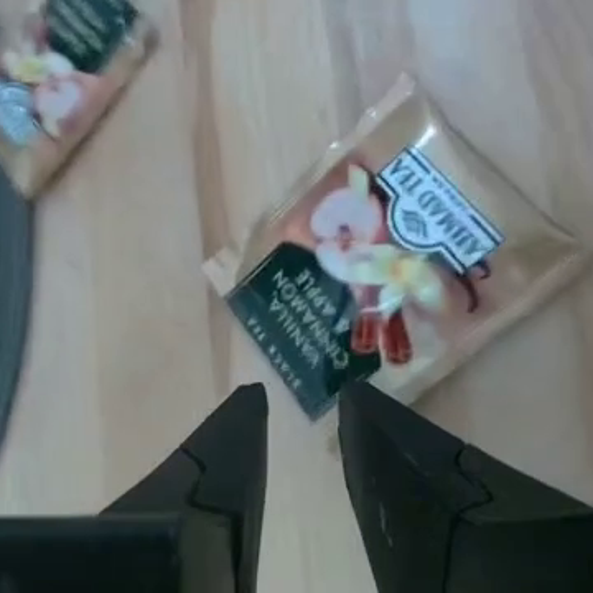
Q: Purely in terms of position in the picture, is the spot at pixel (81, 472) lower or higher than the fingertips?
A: lower
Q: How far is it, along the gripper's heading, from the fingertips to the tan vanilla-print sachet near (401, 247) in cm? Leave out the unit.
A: 3.2
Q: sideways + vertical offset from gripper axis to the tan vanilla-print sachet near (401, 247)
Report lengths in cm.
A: right by 2.7 / up by 2.3
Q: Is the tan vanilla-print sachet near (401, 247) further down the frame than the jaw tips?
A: no
